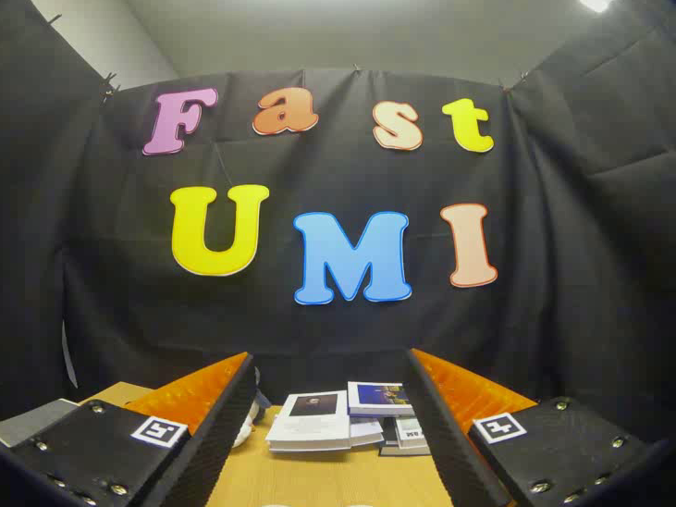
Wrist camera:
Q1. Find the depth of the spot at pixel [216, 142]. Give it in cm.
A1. 93.7 centimetres

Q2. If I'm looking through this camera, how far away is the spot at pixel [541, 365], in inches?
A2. 30.4 inches

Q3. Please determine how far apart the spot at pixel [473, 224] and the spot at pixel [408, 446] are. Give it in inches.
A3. 30.2 inches

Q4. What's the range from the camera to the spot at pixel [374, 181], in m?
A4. 0.937 metres

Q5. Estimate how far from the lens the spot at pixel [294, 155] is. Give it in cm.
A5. 93.8 centimetres

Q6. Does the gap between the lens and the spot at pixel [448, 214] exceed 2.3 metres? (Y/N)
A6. N

